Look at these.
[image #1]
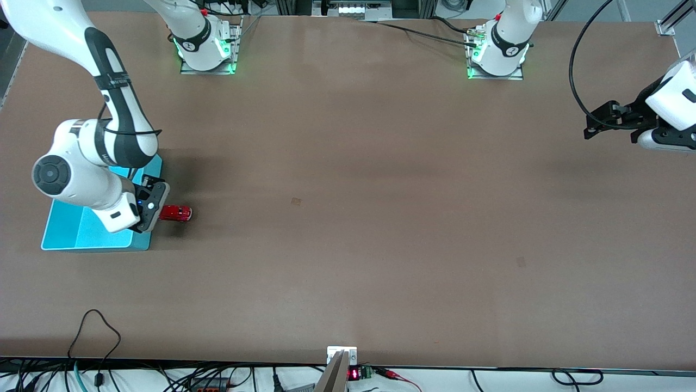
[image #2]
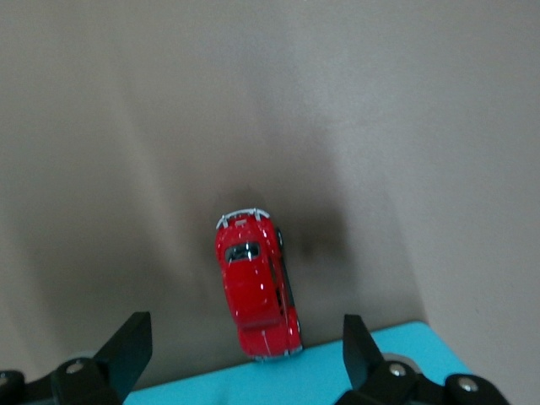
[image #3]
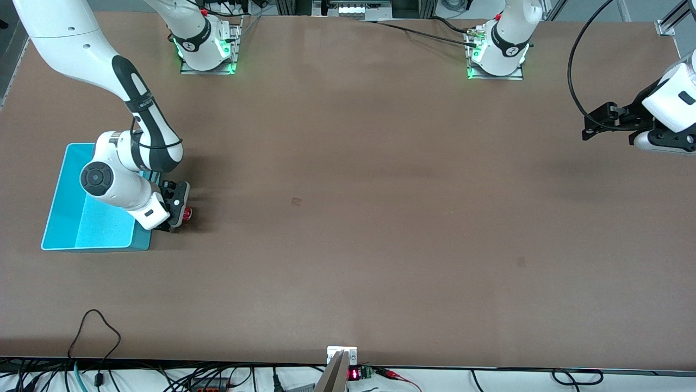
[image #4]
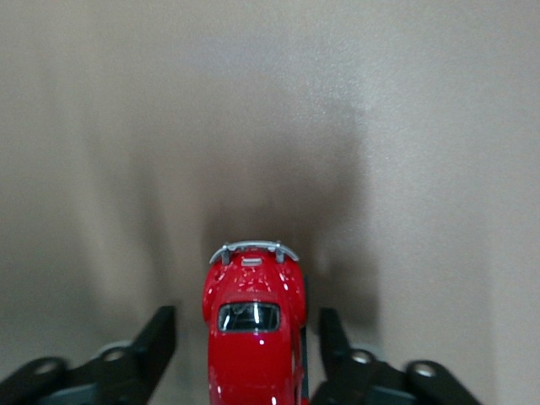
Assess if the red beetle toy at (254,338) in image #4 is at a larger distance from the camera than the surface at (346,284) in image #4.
No.

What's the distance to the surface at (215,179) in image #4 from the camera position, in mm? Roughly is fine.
About 151 mm.

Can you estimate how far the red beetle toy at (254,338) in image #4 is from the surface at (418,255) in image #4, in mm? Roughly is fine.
~84 mm

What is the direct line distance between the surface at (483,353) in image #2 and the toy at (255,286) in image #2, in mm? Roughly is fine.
About 181 mm apart.

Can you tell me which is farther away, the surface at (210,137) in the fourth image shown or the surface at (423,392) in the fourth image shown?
The surface at (210,137) in the fourth image shown, it's more distant.

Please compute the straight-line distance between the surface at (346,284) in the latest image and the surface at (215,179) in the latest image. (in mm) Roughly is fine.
It's about 79 mm.

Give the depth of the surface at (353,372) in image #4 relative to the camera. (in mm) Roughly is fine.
Depth: 103 mm.

